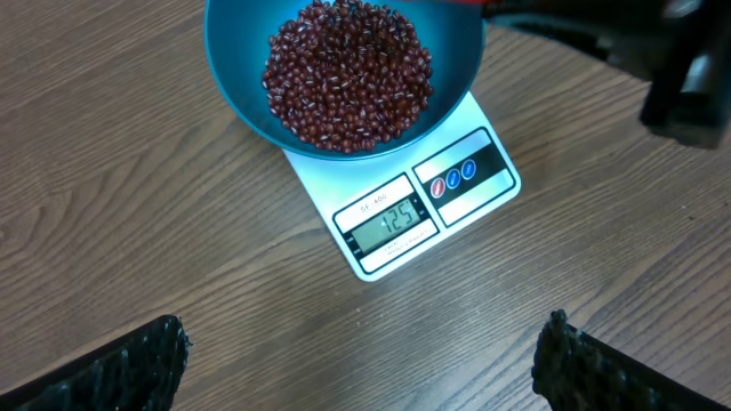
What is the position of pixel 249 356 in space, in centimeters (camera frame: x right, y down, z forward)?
(-9.6, 12.2, 30.1)

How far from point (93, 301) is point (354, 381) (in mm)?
227

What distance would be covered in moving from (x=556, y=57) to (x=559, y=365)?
0.313 m

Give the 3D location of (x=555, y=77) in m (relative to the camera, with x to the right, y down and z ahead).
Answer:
(0.164, -0.113, 0.321)

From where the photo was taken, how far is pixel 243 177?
314 mm

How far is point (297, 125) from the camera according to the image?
26.4cm

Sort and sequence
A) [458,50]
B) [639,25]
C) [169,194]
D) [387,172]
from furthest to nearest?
[169,194] → [387,172] → [458,50] → [639,25]

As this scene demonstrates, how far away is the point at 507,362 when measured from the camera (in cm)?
30.0

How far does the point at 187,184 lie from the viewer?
1.030 feet

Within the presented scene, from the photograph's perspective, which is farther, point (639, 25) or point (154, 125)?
point (154, 125)

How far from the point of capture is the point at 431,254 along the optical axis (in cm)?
30.7

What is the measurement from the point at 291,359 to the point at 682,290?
32.7 cm

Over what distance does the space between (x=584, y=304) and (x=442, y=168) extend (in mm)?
163

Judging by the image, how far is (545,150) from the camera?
31.5 centimetres

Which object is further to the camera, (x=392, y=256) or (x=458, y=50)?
(x=392, y=256)

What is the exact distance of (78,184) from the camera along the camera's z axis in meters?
0.315

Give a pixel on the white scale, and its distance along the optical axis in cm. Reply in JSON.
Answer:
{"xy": [399, 217], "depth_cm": 29.4}

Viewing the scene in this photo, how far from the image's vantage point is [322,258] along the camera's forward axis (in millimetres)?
307
